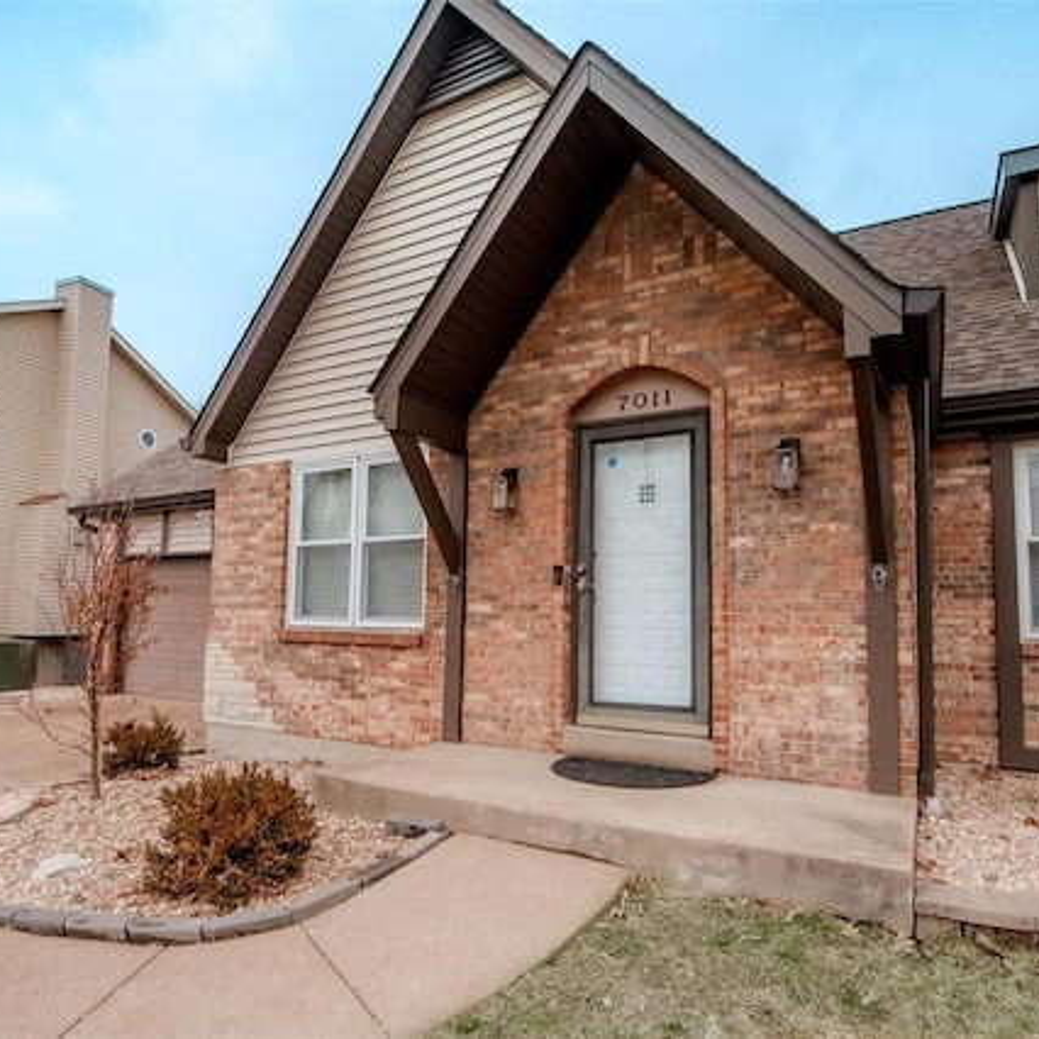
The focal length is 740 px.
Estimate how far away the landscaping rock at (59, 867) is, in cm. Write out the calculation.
Edge pixels: (29, 878), (86, 859)
Physical span ≈ 32.7 cm
Span in pixels = sqrt((86 - 29)^2 + (878 - 859)^2) = 60 px
Distance = focal length * physical span / span in pixels = 740 * 32.7 / 60 = 403.3 cm
